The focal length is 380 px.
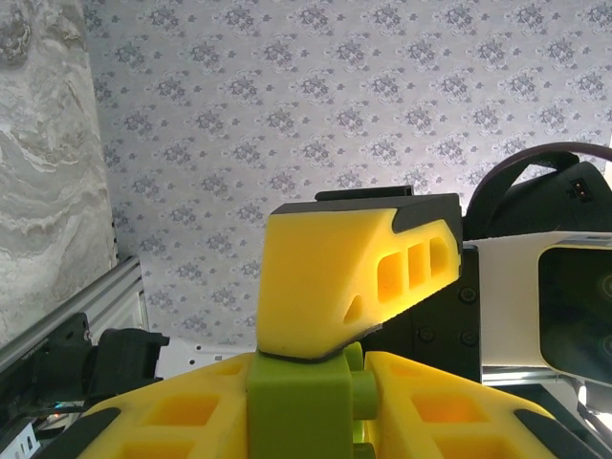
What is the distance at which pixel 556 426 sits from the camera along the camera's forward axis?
5.7 centimetres

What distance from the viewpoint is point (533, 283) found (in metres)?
0.124

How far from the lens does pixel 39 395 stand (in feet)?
1.371

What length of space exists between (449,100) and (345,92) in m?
0.197

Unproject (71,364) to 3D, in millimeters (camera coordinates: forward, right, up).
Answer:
(421, -271, -153)

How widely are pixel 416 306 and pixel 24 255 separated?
466 mm

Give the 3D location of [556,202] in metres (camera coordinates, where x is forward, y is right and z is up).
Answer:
(0.182, 0.120, 0.014)

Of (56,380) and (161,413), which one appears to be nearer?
(161,413)

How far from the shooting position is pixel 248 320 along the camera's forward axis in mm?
792

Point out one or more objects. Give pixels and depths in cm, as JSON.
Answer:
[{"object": "green building block", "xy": [297, 403], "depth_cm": 6.7}]

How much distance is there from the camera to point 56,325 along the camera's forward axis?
1.551ft

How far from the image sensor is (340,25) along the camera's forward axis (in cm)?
65.8

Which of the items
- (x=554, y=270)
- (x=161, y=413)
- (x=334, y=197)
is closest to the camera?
(x=161, y=413)

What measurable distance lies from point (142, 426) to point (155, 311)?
2.575ft

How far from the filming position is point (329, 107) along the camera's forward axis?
2.273ft

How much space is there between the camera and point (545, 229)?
181 millimetres

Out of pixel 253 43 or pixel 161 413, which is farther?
pixel 253 43

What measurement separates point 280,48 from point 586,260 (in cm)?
65.6
